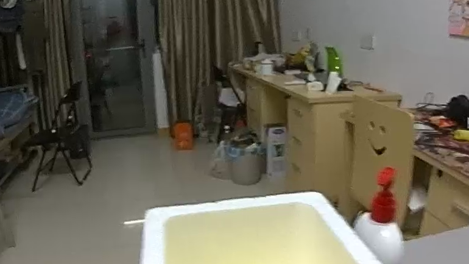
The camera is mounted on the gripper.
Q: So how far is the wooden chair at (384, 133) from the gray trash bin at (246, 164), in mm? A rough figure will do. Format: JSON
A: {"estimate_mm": 1492}
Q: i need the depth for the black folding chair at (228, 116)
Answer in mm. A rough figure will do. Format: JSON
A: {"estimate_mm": 3230}
